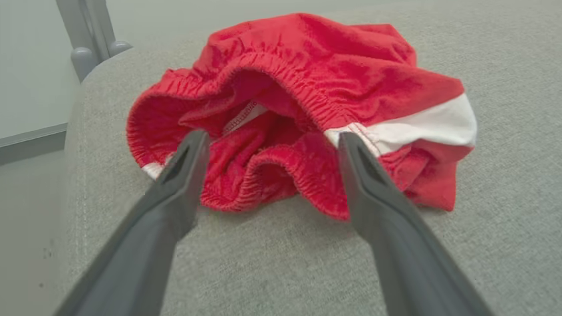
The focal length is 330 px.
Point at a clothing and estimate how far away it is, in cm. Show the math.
Location: (298, 77)
Edge pixels: (135, 103), (476, 127)
Span in pixels = √((476 - 135)² + (127 - 103)²) = 342 px
True span ≈ 19.7 cm
Depth = focal length × true span / span in pixels = 330 × 19.7 / 342 = 19.0 cm
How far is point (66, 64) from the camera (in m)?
0.624
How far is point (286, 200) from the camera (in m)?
0.201
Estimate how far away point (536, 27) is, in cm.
41.0
